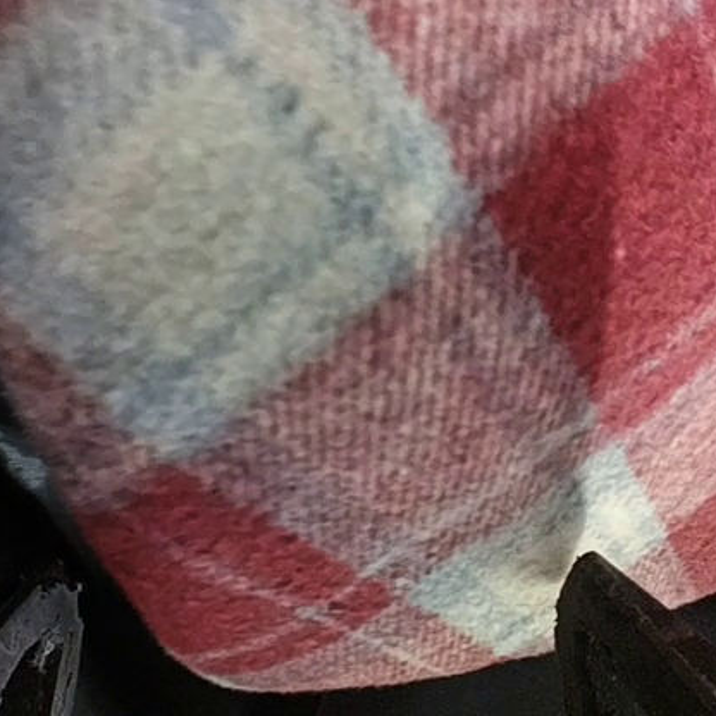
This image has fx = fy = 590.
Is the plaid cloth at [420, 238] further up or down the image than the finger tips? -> up
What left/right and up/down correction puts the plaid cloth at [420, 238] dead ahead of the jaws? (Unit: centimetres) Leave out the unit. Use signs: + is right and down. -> +1.1, -6.7
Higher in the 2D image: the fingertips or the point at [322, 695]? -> the fingertips
